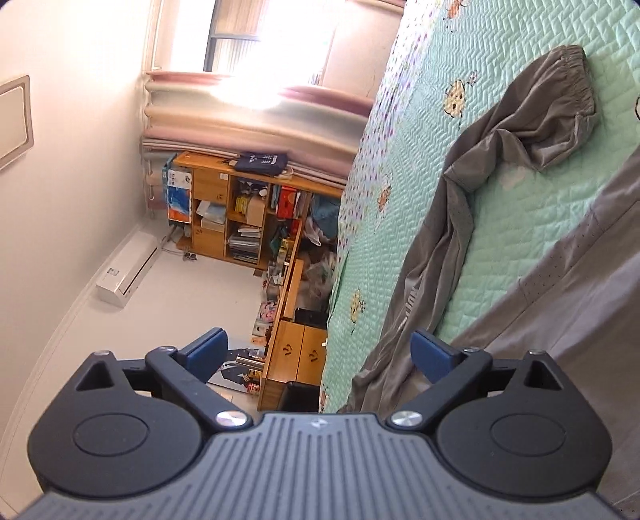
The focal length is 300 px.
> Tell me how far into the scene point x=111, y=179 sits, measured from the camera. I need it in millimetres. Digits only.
2107
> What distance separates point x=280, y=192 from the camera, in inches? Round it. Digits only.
94
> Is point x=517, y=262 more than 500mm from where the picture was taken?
No
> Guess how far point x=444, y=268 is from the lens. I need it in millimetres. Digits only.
348
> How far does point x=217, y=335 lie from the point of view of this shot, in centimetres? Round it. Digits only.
12
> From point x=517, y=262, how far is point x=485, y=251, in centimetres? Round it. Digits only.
6
